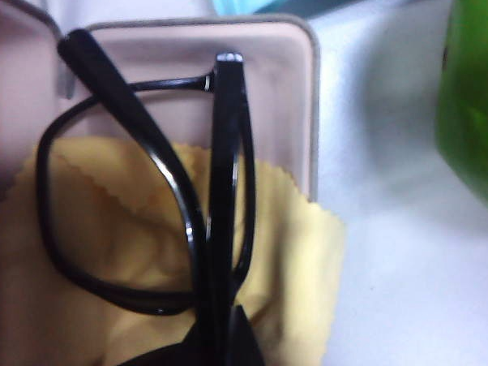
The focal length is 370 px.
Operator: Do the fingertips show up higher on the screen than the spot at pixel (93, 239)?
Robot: No.
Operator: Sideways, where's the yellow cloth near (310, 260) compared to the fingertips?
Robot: 2.4 centimeters right, roughly.
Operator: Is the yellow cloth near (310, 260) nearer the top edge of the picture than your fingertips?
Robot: Yes.
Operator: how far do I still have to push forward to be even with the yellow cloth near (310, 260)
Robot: Roughly 1.7 centimeters ahead of the tips.
